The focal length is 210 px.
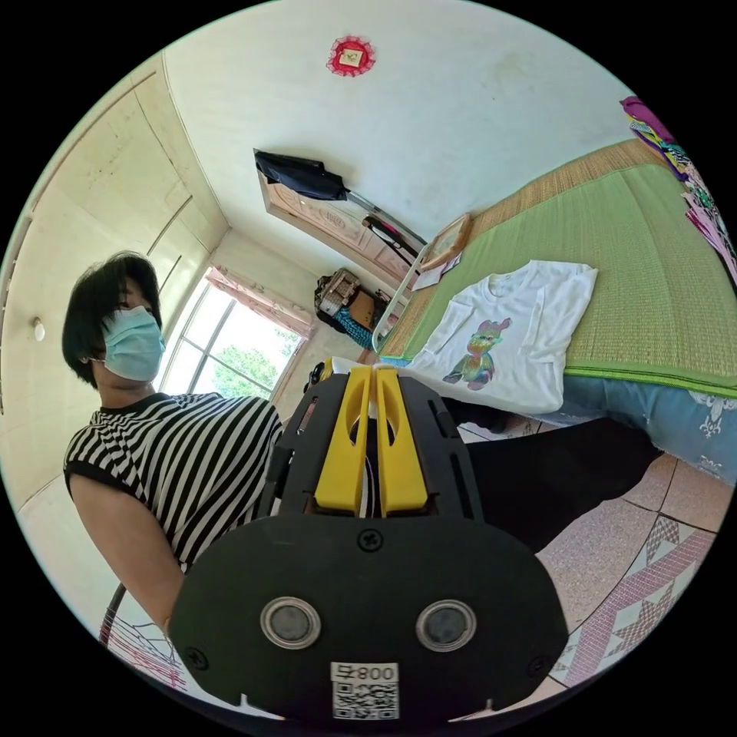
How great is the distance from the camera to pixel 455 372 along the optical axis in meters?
0.637

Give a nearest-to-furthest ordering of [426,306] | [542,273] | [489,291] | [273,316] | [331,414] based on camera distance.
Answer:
[331,414], [542,273], [489,291], [426,306], [273,316]

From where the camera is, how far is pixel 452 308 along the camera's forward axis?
0.861m

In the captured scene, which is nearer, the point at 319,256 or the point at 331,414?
the point at 331,414

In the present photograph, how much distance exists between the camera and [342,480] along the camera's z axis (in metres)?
0.064

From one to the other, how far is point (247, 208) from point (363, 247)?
1.728 m

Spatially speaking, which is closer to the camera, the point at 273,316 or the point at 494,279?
the point at 494,279

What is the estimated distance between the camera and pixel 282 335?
3.273 m

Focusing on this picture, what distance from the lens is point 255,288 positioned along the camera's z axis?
2.895 m

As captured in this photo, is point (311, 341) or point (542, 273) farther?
point (311, 341)

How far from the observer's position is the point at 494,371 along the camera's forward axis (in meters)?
0.506

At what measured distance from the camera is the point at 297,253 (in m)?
2.795

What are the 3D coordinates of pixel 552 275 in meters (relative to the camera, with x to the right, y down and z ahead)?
(0.515, -0.280, 0.440)

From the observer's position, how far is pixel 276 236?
99.16 inches

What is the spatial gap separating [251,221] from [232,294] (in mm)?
1145

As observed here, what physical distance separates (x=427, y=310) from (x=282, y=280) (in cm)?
283.8

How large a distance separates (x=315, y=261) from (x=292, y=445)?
3.299 meters

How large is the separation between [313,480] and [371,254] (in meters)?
2.566

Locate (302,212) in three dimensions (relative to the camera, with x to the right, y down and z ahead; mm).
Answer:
(-772, -1811, 1931)

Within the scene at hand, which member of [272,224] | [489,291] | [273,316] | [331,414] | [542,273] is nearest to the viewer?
[331,414]

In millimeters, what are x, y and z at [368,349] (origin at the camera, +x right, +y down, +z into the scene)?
(-49, -390, 3341)

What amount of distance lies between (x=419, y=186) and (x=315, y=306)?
2207mm

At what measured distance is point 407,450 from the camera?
7.4cm
